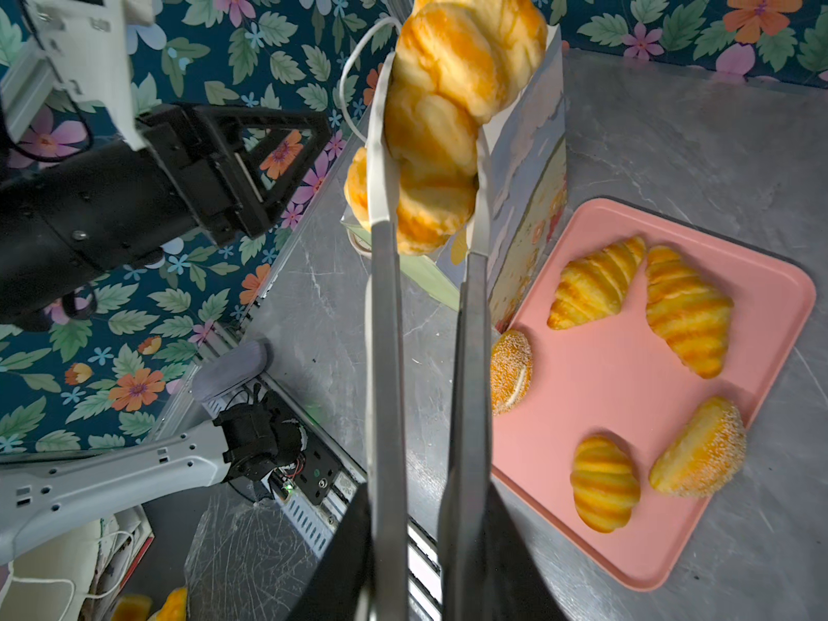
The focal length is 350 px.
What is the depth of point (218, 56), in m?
0.548
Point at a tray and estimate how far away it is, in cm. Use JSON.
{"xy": [612, 382], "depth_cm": 43.5}
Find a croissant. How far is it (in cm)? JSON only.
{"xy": [688, 311], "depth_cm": 38.4}
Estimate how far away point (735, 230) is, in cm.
43.0
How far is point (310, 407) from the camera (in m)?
0.597
